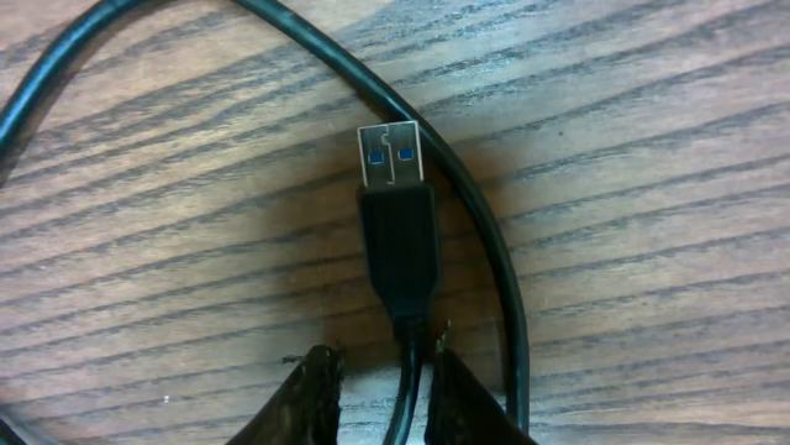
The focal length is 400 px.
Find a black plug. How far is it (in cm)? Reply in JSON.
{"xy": [396, 197], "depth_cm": 8.2}
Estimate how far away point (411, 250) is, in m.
0.084
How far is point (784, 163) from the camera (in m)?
0.085
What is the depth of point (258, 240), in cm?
9.9
